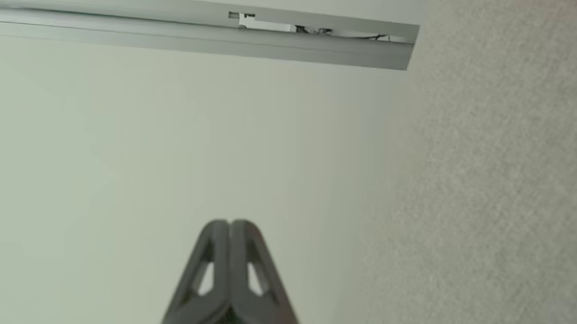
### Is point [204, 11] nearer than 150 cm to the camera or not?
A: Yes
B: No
A

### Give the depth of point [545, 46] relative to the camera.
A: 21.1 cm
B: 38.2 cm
A

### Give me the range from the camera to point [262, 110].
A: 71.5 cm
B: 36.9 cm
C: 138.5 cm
A

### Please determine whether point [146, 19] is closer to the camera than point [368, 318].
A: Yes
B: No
B

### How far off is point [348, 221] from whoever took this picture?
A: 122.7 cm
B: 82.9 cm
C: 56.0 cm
B

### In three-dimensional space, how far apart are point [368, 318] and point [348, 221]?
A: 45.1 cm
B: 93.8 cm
A

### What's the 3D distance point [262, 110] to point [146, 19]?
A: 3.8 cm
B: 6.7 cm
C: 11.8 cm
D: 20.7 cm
D

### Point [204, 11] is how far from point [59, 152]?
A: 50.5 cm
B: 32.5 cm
B

